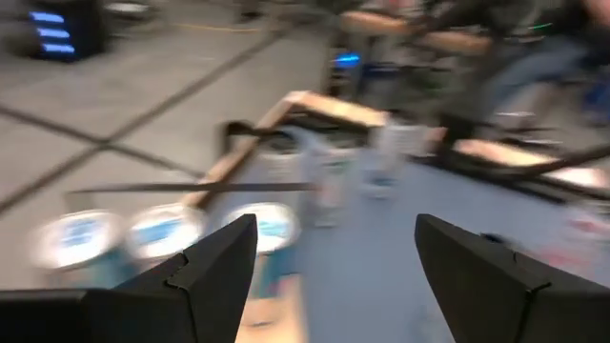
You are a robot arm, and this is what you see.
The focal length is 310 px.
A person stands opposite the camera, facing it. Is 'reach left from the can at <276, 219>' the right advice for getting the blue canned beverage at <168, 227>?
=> no
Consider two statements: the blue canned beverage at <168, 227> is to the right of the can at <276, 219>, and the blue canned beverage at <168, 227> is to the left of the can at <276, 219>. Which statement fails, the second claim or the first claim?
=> the first claim
